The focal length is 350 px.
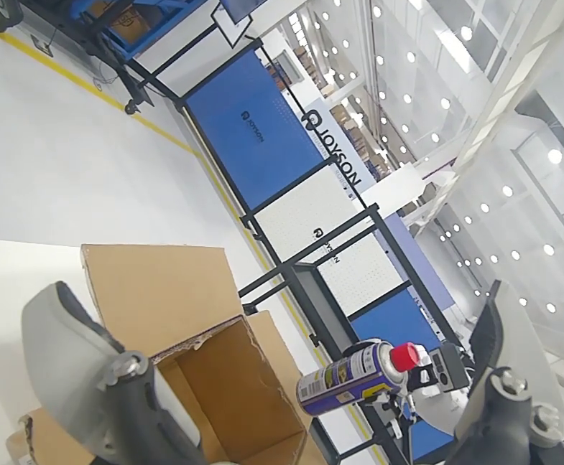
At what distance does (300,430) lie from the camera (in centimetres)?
54.6

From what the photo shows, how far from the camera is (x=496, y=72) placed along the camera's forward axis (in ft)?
14.680

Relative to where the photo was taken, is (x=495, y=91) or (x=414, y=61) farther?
(x=414, y=61)

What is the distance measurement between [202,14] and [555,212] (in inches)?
215.55

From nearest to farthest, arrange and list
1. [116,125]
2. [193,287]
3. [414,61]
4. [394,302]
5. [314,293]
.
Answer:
[193,287]
[314,293]
[116,125]
[394,302]
[414,61]

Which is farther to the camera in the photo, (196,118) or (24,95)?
(196,118)

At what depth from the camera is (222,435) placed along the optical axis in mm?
578

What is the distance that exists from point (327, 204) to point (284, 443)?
2.800 meters

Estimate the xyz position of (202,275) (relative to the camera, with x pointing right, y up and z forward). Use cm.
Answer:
(-11.1, -6.1, 49.9)

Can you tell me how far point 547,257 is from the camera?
5.444m

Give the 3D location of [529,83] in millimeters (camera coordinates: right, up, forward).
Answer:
(3372, 2074, 4457)

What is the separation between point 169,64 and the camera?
135.10 inches

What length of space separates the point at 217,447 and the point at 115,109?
2.583m

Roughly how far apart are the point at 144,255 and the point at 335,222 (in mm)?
2870

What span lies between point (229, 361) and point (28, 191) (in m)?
1.282

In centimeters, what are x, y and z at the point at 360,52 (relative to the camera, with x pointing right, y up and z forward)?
(131.1, 302.0, 590.4)

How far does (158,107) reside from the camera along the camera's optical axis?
134.26 inches

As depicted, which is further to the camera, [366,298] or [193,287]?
[366,298]

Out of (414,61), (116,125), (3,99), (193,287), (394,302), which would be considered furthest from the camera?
(414,61)

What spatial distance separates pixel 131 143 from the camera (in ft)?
8.121

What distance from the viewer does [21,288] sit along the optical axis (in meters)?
0.465

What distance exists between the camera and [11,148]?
1.487m

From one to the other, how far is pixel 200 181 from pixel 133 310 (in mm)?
2940
